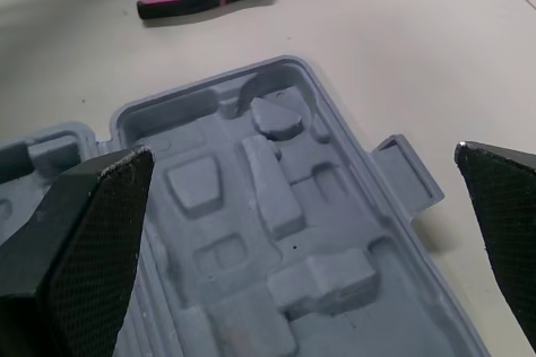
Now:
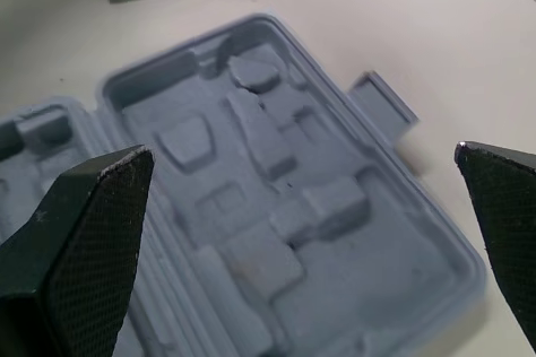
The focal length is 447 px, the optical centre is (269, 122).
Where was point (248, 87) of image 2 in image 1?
[266, 133]
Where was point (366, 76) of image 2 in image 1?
[394, 139]
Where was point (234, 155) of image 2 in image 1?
[242, 205]
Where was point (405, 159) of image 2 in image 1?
[425, 234]
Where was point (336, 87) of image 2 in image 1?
[359, 146]
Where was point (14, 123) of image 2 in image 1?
[25, 146]
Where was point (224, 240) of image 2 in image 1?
[217, 299]
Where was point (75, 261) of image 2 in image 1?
on the gripper
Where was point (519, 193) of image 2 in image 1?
on the gripper
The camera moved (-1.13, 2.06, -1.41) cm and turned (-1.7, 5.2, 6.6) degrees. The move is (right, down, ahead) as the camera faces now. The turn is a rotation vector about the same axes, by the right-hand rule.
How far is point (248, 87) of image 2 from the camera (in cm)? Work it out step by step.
Same point in image 1: (266, 133)
Lens distortion: small
Without the rotation = (266, 133) rotated by (1.7, -5.2, -6.6) degrees = (226, 122)
Disparity in y = 122 - 87 = 35 px
Pixels from centre = 122 - 122 = 0 px
Depth = (focal length * move down - pixels from centre * move ahead) / disparity = (447 * 2.06 - 0 * (-1.41)) / 35 = (920.82 - 0) / 35 = 920.82 / 35 = 26.3 cm
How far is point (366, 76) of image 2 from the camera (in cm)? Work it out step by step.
Same point in image 1: (394, 139)
Lens distortion: small
Without the rotation = (394, 139) rotated by (1.7, -5.2, -6.6) degrees = (352, 114)
Disparity in y = 114 - 76 = 38 px
Pixels from centre = 114 - 122 = -8 px
Depth = (focal length * move down - pixels from centre * move ahead) / disparity = (447 * 2.06 - (-8) * (-1.41)) / 38 = (920.82 - 11.28) / 38 = 909.54 / 38 = 23.9 cm
